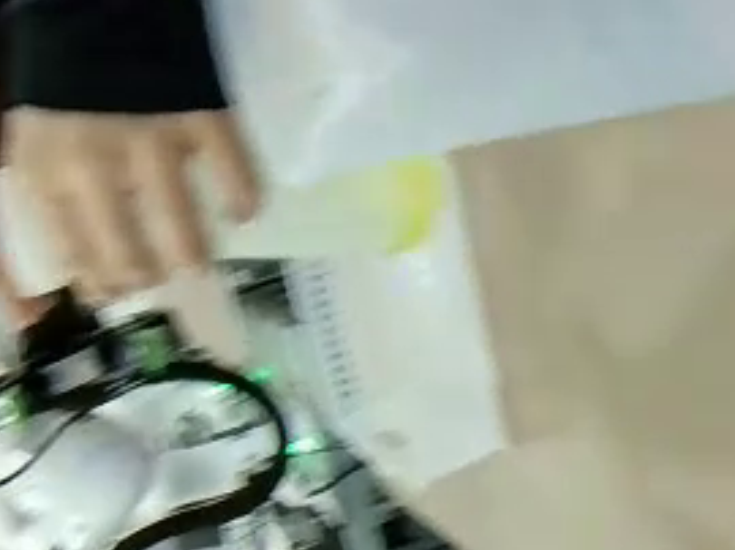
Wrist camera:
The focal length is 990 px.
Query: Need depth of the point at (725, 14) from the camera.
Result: 9.8 centimetres
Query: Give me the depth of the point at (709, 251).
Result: 42.6 centimetres
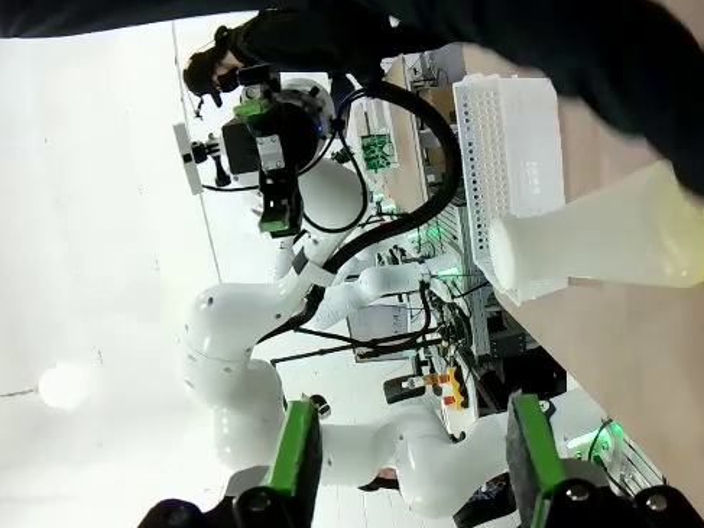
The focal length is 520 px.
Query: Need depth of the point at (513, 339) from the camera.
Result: 202.2 centimetres
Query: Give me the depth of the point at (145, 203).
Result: 401.2 centimetres
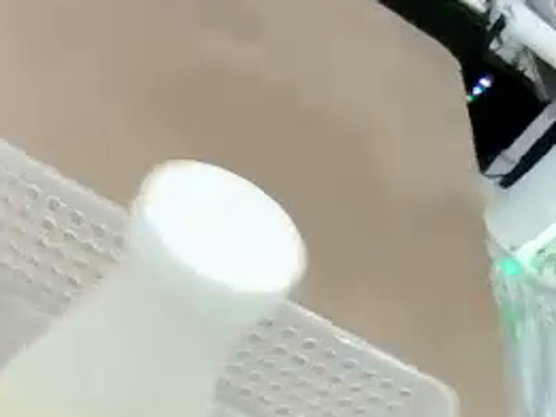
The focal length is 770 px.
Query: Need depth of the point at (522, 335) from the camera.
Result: 91.9 centimetres
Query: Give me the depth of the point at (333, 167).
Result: 66.2 centimetres
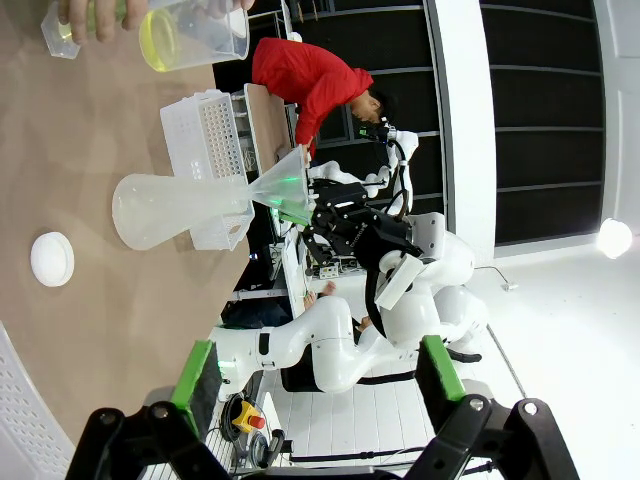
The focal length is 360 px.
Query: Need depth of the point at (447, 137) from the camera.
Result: 448.2 centimetres
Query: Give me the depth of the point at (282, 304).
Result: 257.8 centimetres
